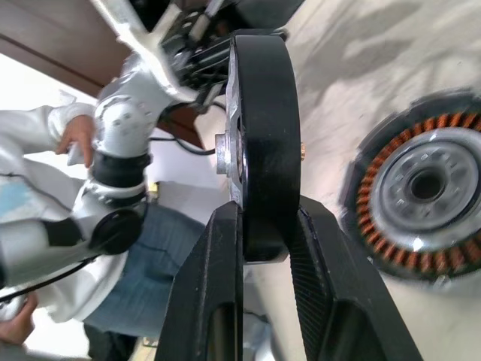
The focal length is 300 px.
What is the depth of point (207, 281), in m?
0.06
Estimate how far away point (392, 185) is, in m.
0.17
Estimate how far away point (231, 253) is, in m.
0.07
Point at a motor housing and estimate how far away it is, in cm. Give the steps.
Position in the image: (421, 189)
Edge pixels: (410, 107), (410, 279)
Size in pixels = 279 - 107 = 172 px
Actual size ≈ 9.1 cm
Depth = focal length · actual size / size in pixels = 300 · 9.1 / 172 = 15.9 cm
